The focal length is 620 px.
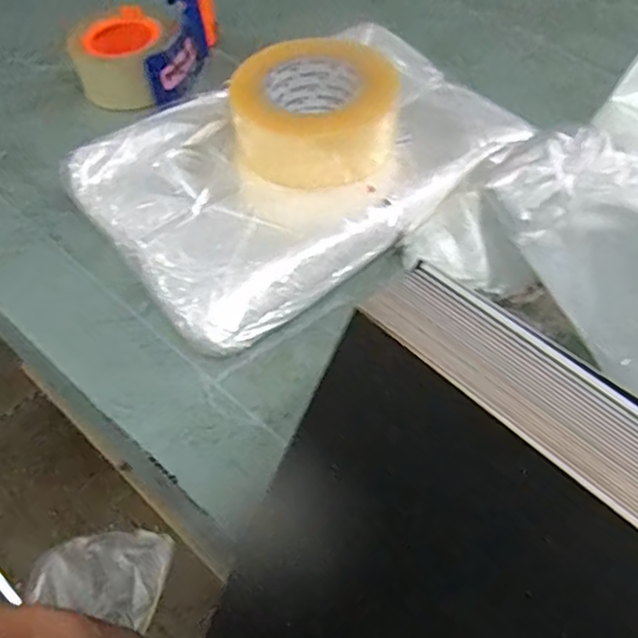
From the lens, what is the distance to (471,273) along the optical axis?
452 millimetres

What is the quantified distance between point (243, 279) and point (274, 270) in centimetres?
2.4

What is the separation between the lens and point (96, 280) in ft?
1.613

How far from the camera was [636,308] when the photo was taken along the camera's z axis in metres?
0.358

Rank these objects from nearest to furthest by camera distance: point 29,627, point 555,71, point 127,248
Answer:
1. point 29,627
2. point 127,248
3. point 555,71

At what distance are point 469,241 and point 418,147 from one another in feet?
0.382

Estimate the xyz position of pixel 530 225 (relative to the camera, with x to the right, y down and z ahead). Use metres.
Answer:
(0.125, -0.055, 0.369)

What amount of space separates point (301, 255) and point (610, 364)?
0.219 metres

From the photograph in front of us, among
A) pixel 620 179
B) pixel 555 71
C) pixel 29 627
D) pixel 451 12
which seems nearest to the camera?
pixel 620 179

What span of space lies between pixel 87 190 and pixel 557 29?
530 mm

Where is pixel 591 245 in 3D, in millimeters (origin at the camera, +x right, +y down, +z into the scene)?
(157, -42, 359)

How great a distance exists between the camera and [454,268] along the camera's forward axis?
45.6 centimetres

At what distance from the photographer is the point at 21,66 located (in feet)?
2.314

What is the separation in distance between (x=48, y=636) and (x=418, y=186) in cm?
40.8

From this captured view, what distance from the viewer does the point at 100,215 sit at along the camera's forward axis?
488 mm

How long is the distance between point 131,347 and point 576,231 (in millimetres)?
307

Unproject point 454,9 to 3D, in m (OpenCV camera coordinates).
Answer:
(0.164, -0.373, 0.752)

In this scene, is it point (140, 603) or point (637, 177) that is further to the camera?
point (140, 603)

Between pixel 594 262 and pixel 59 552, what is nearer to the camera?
pixel 594 262

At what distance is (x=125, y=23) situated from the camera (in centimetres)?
63.7

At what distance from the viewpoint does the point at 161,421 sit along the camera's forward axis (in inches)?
16.35

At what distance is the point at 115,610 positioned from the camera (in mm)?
475
